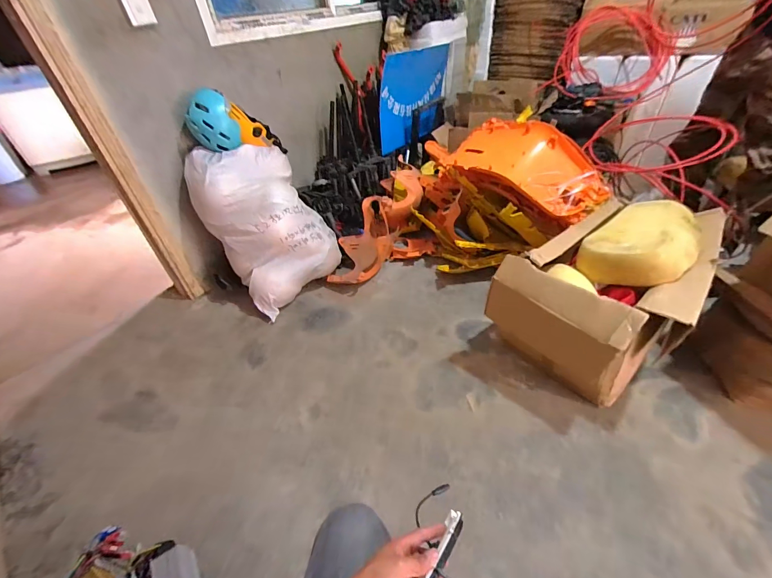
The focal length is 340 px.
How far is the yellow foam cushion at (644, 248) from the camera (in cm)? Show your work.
Edges: (581, 244), (700, 243)
True span ≈ 36.4 cm
Apparent span = √((700 - 581)² + (244 - 243)²) = 119 px
Depth = focal length · true span / apparent span = 340 · 36.4 / 119 = 104.0 cm
